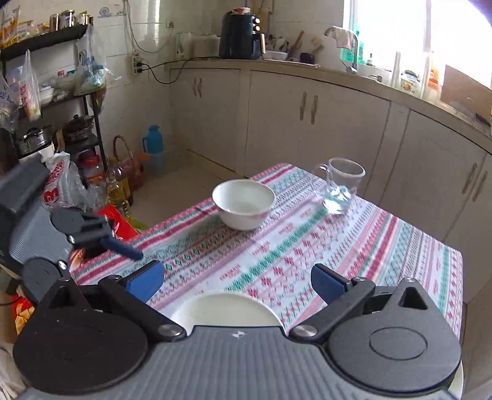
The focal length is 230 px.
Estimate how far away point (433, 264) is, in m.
0.331
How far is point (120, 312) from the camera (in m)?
0.069
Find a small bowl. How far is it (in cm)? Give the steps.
Pixel: (243, 202)
Opposite edges: (212, 192), (269, 214)
Apparent span = √((269 - 212)² + (214 - 192)²) = 61 px
True span ≈ 10.8 cm
Distance = focal length × true span / apparent span = 230 × 10.8 / 61 = 40.7 cm
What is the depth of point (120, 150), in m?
1.479
